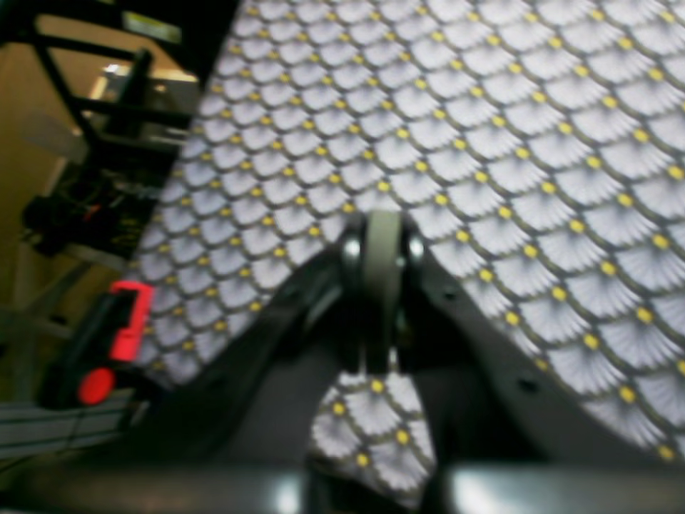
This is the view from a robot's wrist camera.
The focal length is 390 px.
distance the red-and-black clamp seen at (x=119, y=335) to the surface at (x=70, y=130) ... 111.8 cm
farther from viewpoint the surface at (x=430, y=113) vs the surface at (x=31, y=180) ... the surface at (x=31, y=180)
